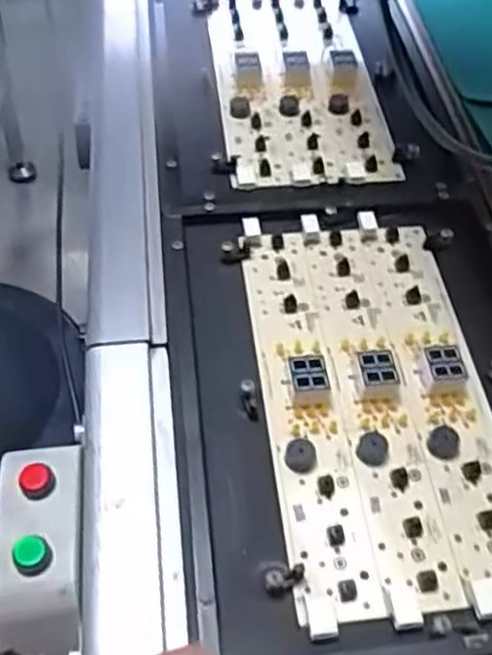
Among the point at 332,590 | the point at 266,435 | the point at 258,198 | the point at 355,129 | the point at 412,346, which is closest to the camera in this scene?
the point at 332,590

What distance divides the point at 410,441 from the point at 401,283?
11.9 centimetres

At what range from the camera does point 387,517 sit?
1.242 feet

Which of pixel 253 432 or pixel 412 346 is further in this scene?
pixel 412 346

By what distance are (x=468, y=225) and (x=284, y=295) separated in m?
0.144

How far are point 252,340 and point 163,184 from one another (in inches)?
5.93

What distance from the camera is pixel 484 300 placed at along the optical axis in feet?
1.548

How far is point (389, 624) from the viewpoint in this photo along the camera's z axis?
34.4 cm

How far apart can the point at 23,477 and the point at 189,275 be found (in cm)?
17.1

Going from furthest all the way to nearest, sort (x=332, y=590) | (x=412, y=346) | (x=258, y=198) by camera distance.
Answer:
(x=258, y=198) > (x=412, y=346) > (x=332, y=590)

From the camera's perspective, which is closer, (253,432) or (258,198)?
(253,432)

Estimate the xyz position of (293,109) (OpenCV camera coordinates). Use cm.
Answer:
(3.9, -17.8, 58.3)

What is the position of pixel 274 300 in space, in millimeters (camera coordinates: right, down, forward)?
(19, -18, 464)

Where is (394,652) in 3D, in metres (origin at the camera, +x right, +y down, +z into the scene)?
(0.069, 0.150, 0.331)

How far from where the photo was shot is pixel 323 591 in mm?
353

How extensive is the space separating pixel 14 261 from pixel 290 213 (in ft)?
3.808

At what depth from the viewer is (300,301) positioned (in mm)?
463

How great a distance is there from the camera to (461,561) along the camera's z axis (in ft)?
1.199

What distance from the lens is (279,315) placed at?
45.6 centimetres

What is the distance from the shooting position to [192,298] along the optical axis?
0.461m

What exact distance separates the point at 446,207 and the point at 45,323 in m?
0.513

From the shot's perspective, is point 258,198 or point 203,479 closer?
point 203,479

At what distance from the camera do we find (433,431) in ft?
1.330
